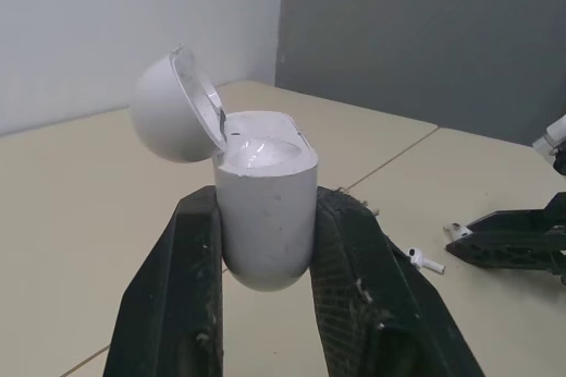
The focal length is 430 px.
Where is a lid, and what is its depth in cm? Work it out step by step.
Location: (176, 112)
Edges: (149, 68), (205, 158)
Size in the image = sqrt((205 - 149)^2 + (158 - 68)^2) = 106 px
Actual size ≈ 2.0 cm
Distance from the camera = focal length * actual size / size in the image = 430 * 2.0 / 106 = 8.1 cm
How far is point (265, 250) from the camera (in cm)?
7.9
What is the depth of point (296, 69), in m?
0.91
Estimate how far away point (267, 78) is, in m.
0.93
